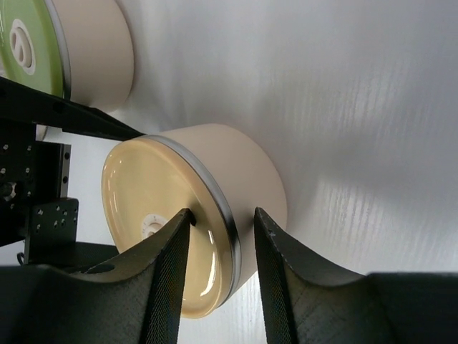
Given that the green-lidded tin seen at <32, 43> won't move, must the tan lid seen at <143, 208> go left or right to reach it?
left
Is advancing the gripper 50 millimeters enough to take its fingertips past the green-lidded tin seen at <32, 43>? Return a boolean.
false
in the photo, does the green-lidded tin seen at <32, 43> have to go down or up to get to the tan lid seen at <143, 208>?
down
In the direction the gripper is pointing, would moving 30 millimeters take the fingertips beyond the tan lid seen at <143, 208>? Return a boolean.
true
